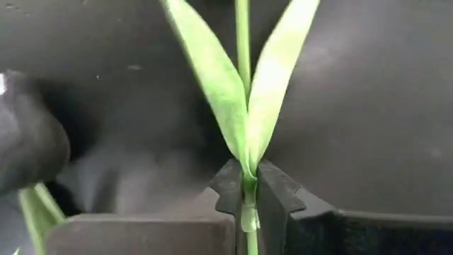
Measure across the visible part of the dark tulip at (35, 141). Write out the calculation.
Real size ~ 4.3 cm
Opposite edges: (35, 83), (35, 183)
Size in pixels = 183 - 83 = 100 px
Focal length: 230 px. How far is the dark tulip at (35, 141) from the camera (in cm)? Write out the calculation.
Distance = focal length * real size / size in pixels = 230 * 4.3 / 100 = 9.9 cm
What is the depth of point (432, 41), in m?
0.12
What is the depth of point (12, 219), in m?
0.11
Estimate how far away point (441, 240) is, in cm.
3.6
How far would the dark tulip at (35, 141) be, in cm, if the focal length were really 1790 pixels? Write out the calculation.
Distance = focal length * real size / size in pixels = 1790 * 4.3 / 100 = 77.0 cm
